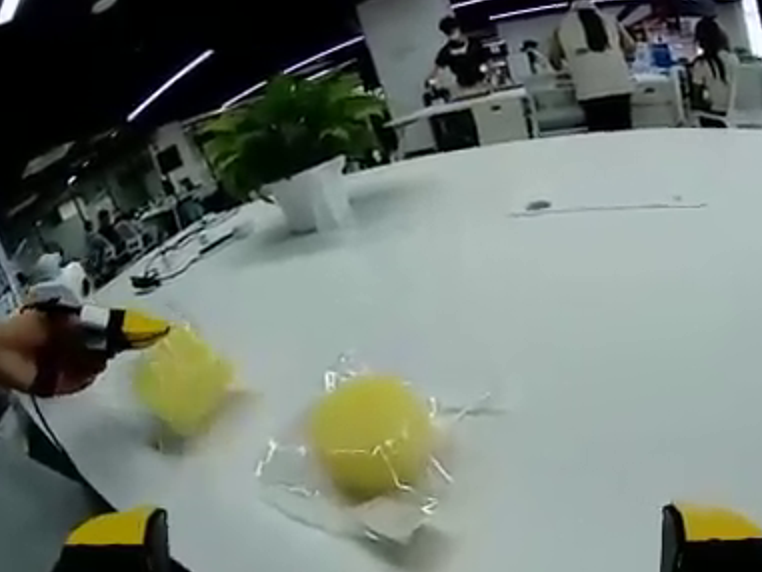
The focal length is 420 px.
Can I get the width of the yellow silicone block at x=369, y=427? -> around 3 inches
What is the Euclidean distance between the yellow silicone block at x=369, y=427 and the potted plant at x=281, y=147? -> around 25 inches
closest to cam between the potted plant and the yellow silicone block at x=369, y=427? -> the yellow silicone block
